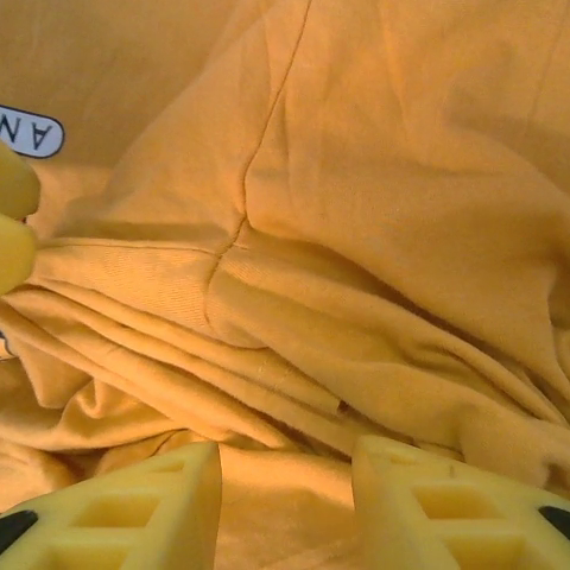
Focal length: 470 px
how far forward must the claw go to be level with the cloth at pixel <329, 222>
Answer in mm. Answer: 48 millimeters
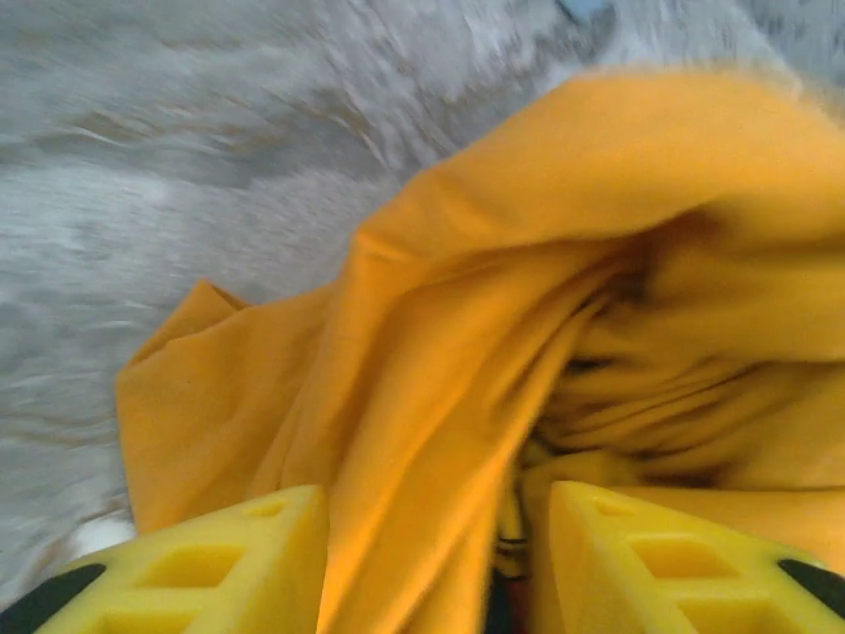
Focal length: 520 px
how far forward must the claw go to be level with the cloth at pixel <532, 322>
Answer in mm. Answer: 72 millimeters
